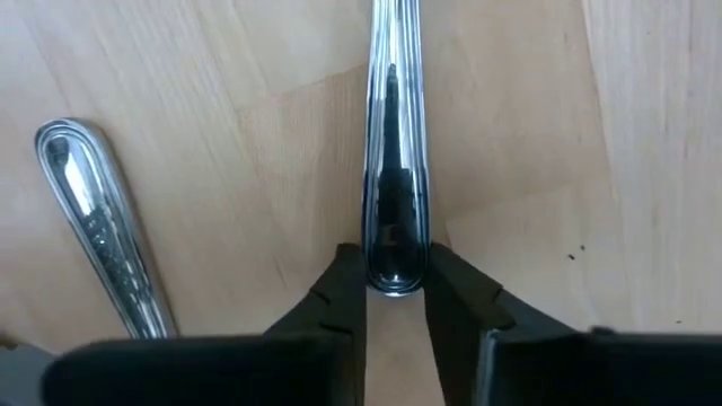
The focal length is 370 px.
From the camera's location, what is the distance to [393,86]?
0.081 metres

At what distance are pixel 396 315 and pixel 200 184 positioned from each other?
6.1cm

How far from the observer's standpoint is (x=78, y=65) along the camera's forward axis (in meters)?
0.087

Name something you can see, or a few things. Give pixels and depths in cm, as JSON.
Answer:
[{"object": "handle", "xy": [393, 265], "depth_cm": 9.2}]

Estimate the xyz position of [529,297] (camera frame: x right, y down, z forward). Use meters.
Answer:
(0.045, 0.025, 0.096)

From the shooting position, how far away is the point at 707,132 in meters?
0.083

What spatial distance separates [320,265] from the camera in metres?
0.097

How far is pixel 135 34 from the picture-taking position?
0.085 metres

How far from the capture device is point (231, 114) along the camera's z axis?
0.289 feet

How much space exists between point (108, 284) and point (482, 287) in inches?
3.80

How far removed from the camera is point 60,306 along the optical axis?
10.5cm

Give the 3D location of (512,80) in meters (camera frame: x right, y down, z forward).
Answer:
(0.035, -0.027, 0.082)

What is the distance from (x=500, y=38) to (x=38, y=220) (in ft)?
0.415

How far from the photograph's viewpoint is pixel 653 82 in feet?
0.265
